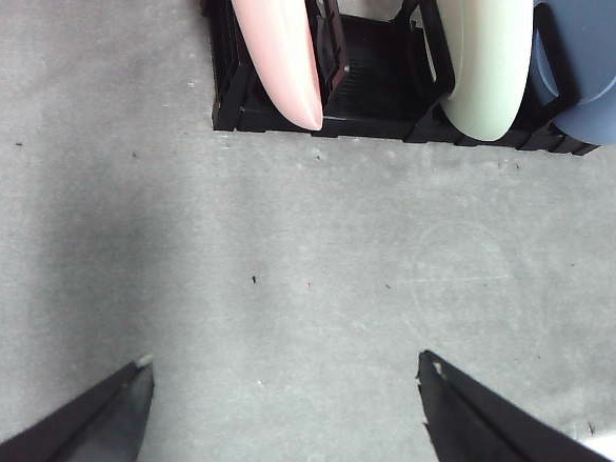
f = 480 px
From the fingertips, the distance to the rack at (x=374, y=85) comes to 354 millimeters.
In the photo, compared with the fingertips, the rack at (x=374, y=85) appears higher.
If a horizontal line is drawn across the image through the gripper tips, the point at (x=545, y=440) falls below it.
